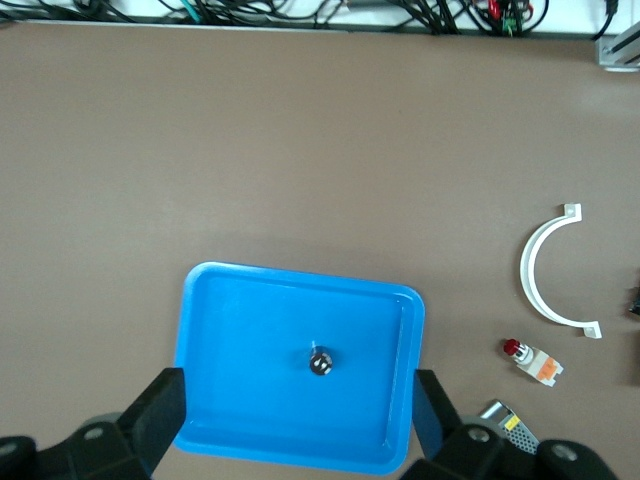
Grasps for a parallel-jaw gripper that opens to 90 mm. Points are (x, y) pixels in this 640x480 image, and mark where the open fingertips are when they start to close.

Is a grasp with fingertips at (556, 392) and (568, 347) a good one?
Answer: No

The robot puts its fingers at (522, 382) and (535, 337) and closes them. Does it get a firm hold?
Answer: Yes

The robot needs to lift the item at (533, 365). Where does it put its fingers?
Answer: [[517, 376], [537, 342]]

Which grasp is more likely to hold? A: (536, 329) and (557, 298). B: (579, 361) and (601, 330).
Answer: A

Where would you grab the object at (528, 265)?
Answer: [[514, 280], [535, 276]]

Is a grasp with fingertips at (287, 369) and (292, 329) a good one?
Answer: No

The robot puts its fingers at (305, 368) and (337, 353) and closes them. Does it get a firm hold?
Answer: Yes

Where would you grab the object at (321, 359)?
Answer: [[302, 360], [337, 356]]

